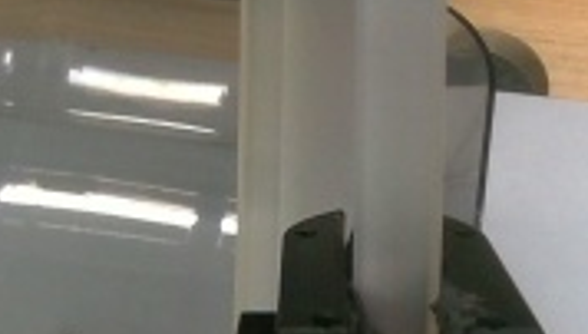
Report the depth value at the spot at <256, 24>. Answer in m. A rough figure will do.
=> About 0.19 meters.
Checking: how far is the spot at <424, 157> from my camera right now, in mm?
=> About 80 millimeters.
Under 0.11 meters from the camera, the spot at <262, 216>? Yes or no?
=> No.
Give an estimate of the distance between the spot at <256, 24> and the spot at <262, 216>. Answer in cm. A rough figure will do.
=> About 5 centimeters.
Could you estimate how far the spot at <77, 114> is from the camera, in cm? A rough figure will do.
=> About 27 centimeters.
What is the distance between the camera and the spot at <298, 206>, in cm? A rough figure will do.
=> About 18 centimeters.
